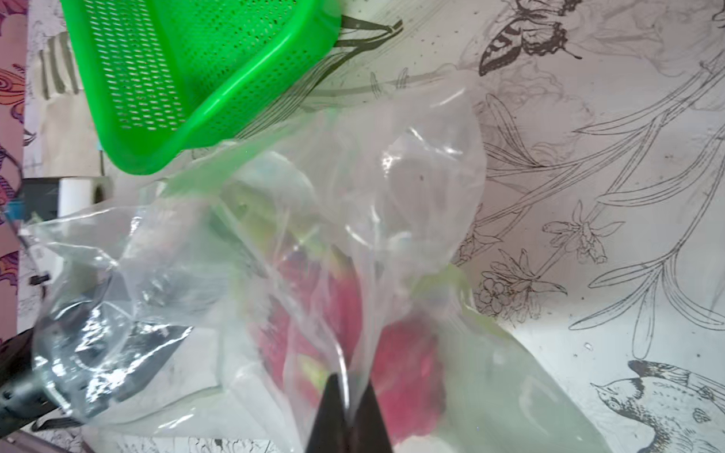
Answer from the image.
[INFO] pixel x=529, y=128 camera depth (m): 0.278
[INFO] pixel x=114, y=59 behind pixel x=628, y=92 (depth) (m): 0.121
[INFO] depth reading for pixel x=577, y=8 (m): 0.260
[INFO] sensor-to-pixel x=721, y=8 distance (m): 0.229
